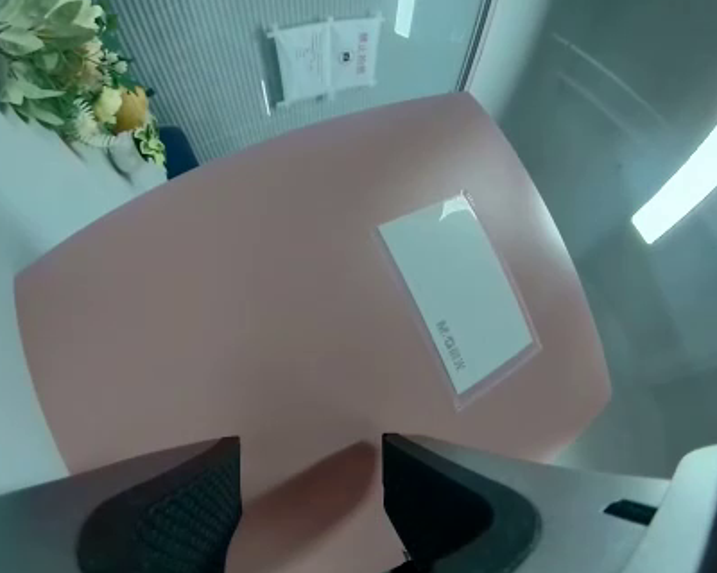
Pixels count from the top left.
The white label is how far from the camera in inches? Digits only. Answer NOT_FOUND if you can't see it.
4.3

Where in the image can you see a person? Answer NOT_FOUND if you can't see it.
NOT_FOUND

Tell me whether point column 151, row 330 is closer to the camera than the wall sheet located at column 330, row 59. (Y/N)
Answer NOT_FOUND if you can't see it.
Y

